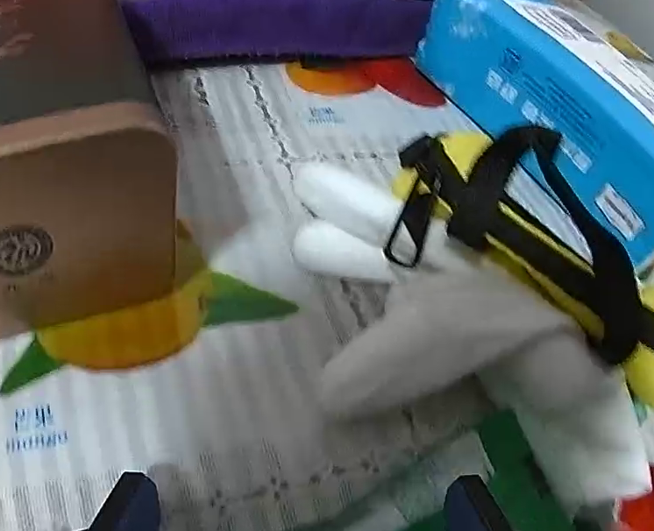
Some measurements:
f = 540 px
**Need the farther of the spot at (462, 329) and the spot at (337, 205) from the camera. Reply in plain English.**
Measured from the camera, the farther of the spot at (462, 329) and the spot at (337, 205) is the spot at (337, 205).

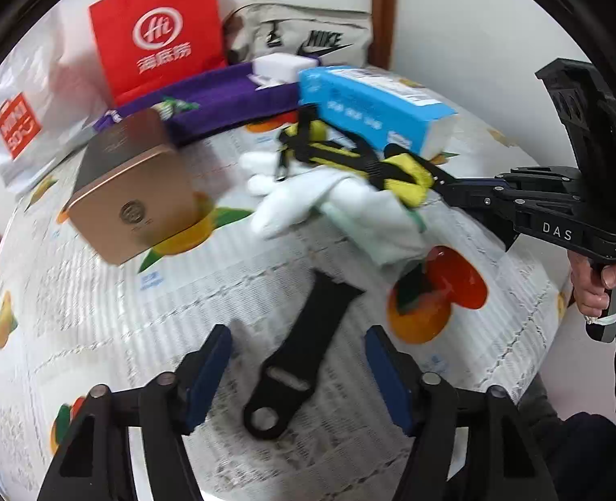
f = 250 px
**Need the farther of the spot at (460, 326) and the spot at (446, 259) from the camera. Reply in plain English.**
Measured from the camera, the farther of the spot at (460, 326) and the spot at (446, 259) is the spot at (446, 259).

